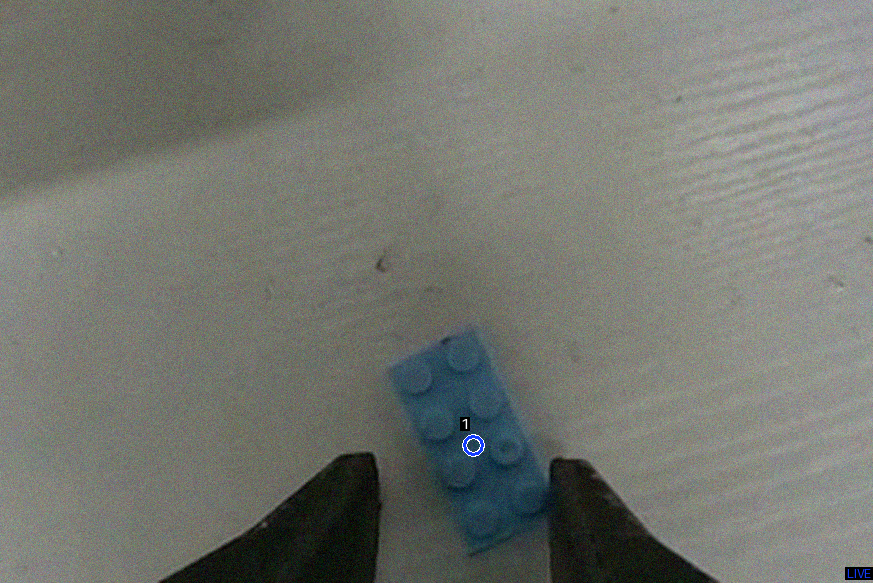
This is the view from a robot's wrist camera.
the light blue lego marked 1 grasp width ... 1.6 cm
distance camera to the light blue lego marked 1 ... 15.5 cm
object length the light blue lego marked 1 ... 3.3 cm
